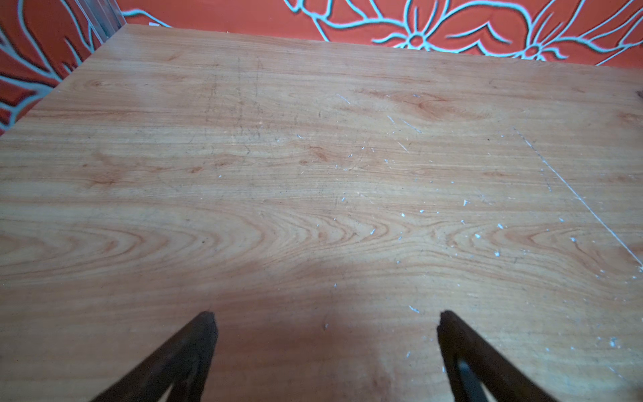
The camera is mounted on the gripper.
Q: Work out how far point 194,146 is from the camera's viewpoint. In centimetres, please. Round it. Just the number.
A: 22
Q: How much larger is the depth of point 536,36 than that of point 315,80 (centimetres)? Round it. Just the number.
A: 8
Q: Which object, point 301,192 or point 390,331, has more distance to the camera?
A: point 301,192
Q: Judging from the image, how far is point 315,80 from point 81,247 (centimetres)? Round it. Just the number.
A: 28
